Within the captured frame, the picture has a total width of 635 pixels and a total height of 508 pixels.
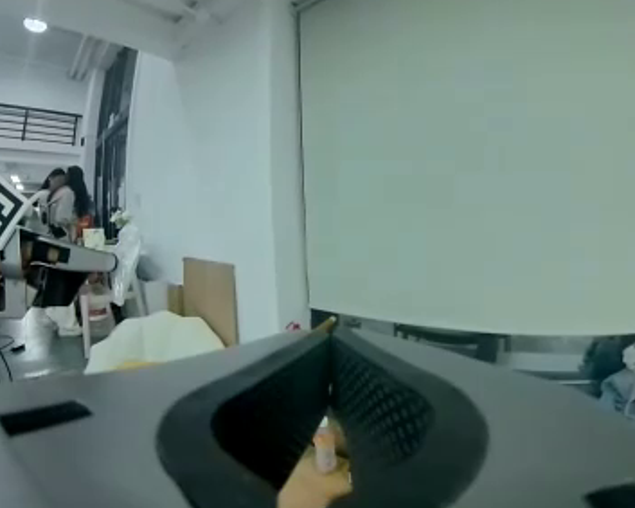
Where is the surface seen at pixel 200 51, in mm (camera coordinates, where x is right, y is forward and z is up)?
(-917, 1621, 1474)

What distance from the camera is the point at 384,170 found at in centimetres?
116.0

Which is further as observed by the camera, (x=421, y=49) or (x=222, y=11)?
(x=222, y=11)

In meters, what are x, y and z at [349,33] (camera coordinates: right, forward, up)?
(0.157, 1.121, 1.134)

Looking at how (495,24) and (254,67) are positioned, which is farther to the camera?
(254,67)

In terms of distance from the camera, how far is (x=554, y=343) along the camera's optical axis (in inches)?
44.42

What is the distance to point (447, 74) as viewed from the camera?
0.901 m

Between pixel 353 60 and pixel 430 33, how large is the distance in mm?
409

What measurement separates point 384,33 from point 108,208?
19.281ft

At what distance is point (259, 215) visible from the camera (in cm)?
137.6

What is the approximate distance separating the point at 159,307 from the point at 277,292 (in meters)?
1.342

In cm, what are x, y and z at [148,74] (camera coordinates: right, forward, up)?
(-190.2, 232.5, 185.8)

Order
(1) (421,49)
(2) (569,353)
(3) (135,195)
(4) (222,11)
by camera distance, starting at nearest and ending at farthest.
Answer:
(1) (421,49), (2) (569,353), (4) (222,11), (3) (135,195)

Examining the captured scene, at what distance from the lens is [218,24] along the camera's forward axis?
4.820 feet

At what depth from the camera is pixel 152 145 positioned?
7.389 feet

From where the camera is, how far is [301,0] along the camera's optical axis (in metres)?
1.234

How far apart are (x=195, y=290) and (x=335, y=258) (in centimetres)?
112.9

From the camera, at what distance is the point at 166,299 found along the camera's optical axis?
2164mm

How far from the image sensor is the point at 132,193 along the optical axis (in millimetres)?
2709

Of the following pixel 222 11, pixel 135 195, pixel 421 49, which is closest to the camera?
pixel 421 49

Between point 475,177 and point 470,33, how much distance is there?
2.056 ft

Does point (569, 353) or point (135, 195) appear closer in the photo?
point (569, 353)

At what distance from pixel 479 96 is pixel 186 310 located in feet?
7.503
